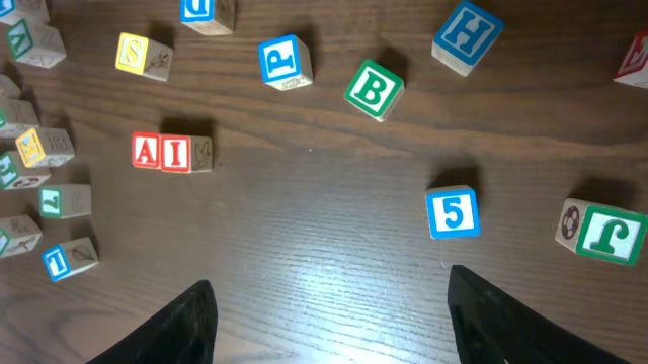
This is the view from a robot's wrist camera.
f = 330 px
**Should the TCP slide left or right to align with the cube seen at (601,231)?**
Right, that's it.

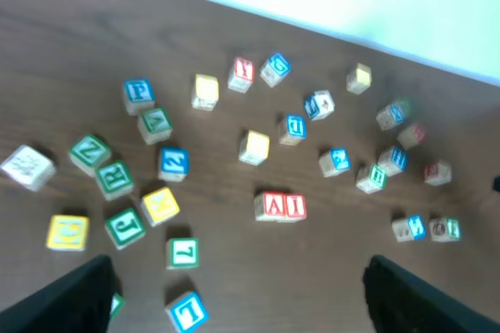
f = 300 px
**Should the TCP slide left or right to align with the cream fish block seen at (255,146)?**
Right, that's it.

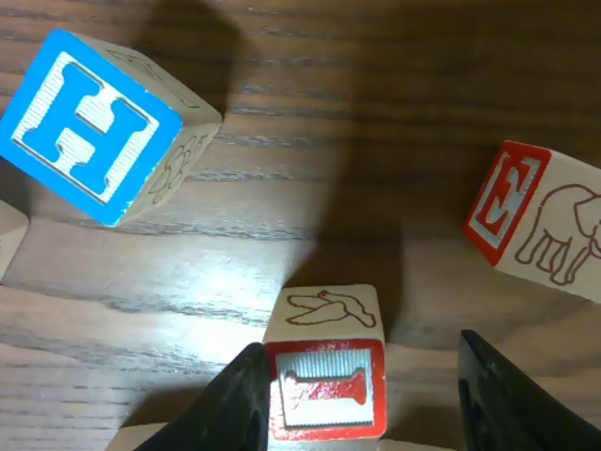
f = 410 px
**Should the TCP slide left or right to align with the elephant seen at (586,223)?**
Right, that's it.

